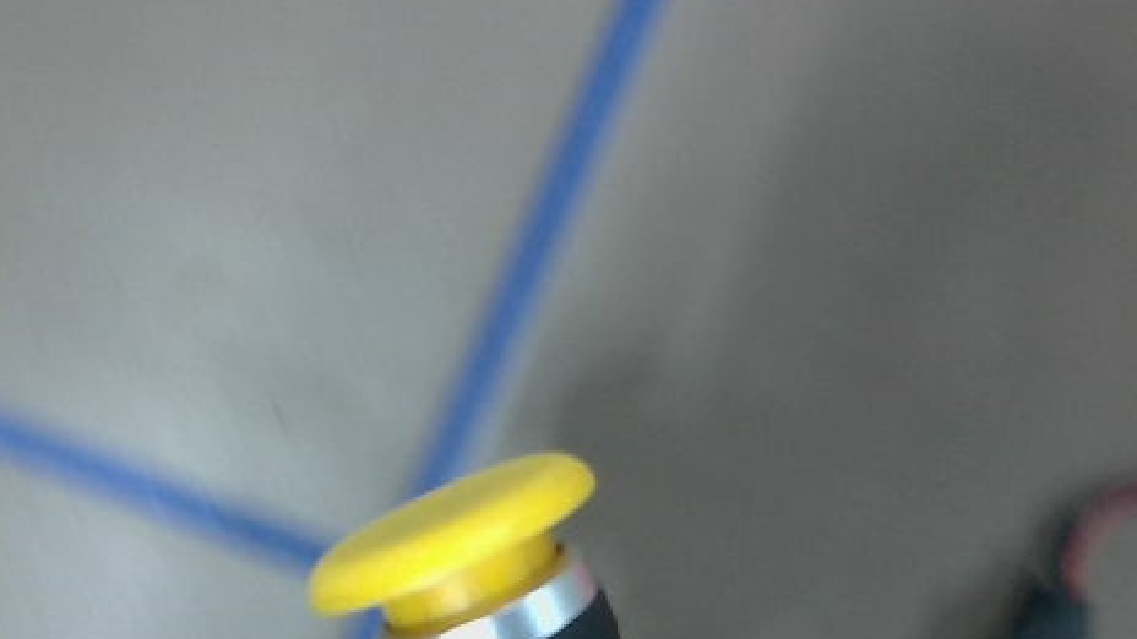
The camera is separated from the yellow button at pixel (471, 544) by 0.133 meters.
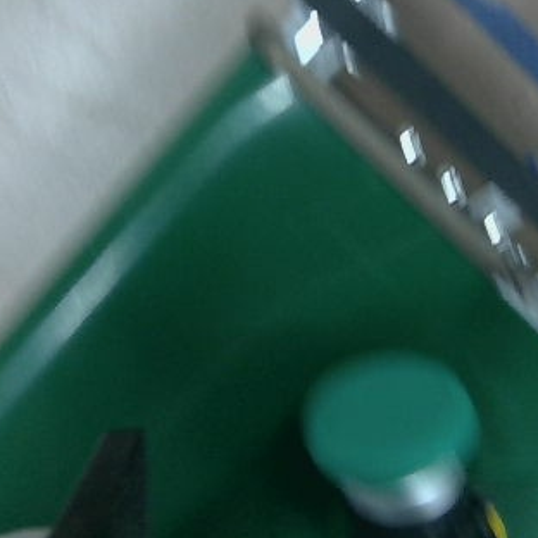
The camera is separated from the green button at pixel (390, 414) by 0.207 meters.
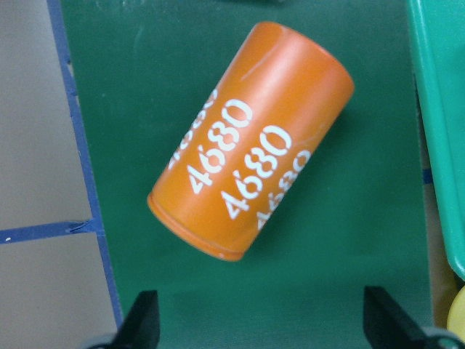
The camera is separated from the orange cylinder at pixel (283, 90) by 0.112 meters.
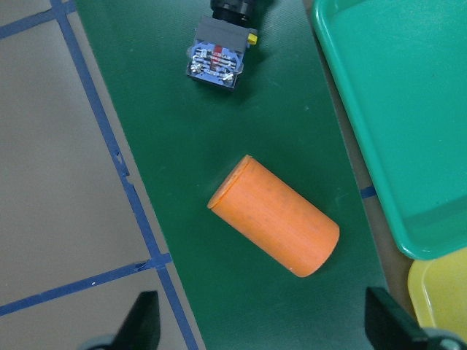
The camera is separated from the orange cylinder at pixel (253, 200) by 0.216 meters.
